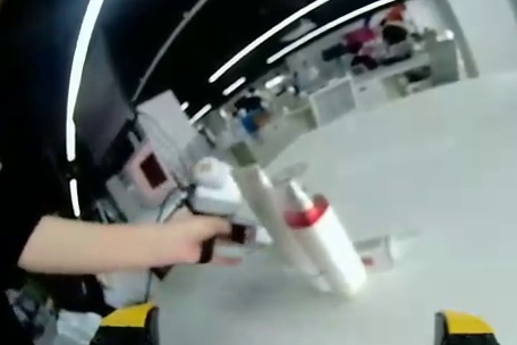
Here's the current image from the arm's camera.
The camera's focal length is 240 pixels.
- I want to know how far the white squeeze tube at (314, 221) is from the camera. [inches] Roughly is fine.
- about 9 inches
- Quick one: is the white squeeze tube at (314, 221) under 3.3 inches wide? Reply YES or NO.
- YES
